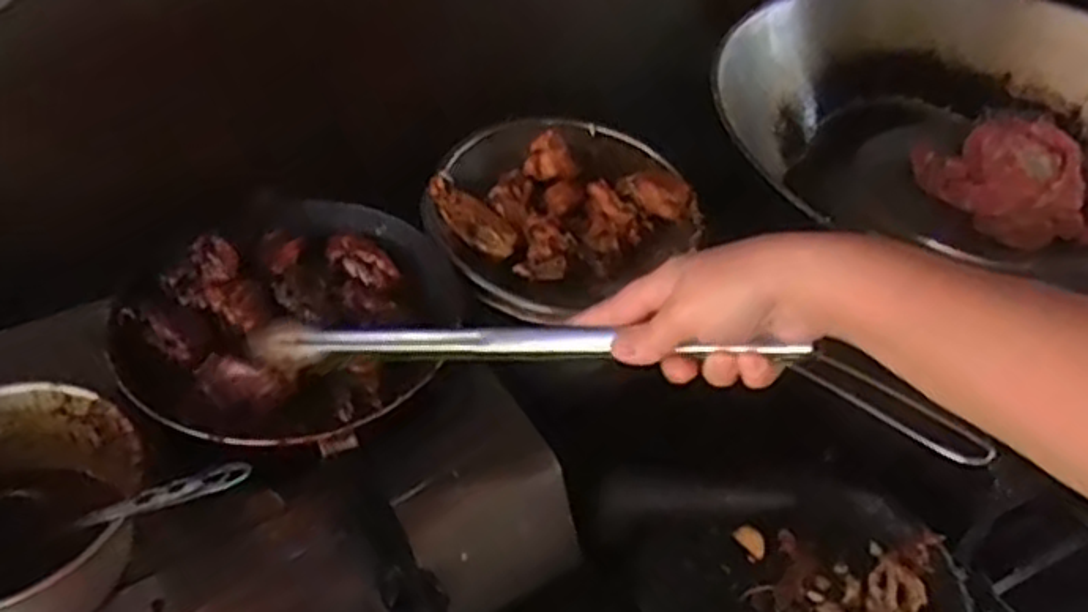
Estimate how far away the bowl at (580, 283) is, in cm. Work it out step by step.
Edges: (421, 223), (704, 224)
Real size ≈ 24.8 cm
Apparent size = sqrt((704 - 421)^2 + (224 - 223)^2) = 283 px
Focal length ≈ 950 px
Depth = focal length * real size / apparent size = 950 * 24.8 / 283 = 83.3 cm
